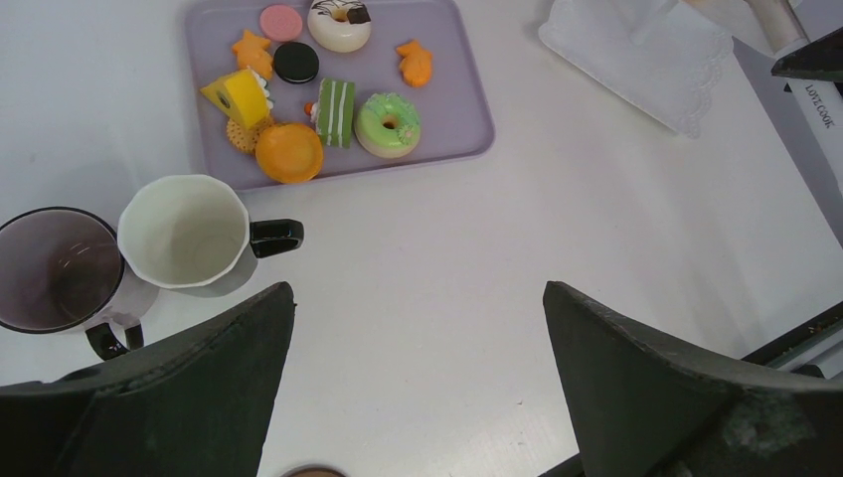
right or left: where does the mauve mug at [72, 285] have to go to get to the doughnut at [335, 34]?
Right
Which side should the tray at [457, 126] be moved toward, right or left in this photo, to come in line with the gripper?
Left
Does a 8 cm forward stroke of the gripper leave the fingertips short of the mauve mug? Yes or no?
Yes
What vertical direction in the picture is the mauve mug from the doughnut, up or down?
Down
